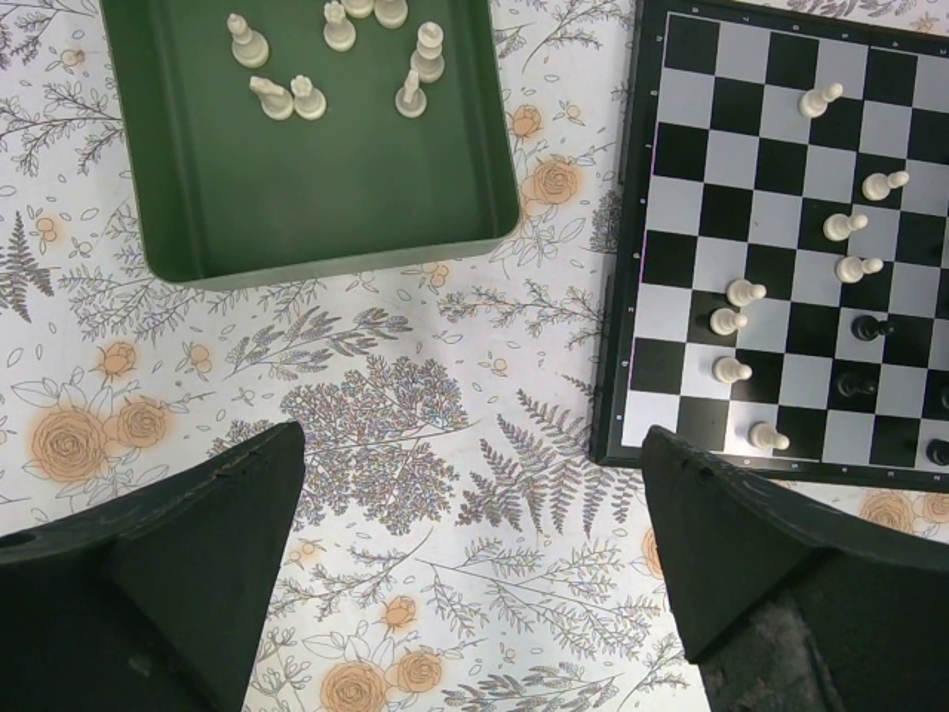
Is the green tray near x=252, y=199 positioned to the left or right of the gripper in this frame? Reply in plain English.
The lateral correction needed for the green tray near x=252, y=199 is to the left.
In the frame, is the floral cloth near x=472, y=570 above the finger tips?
No.
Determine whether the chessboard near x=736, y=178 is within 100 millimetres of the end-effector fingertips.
No
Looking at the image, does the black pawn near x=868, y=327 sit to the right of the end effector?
Yes
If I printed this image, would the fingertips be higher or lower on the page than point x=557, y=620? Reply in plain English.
The fingertips are higher in the image.
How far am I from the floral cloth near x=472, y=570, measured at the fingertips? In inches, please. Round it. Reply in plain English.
The distance from the fingertips to the floral cloth near x=472, y=570 is 9 inches.
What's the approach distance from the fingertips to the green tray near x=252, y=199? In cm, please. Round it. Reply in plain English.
Depth-wise, along the approach, the green tray near x=252, y=199 lies in front of the fingers by 20 centimetres.
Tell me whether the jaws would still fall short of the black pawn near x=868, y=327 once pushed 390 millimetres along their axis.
No
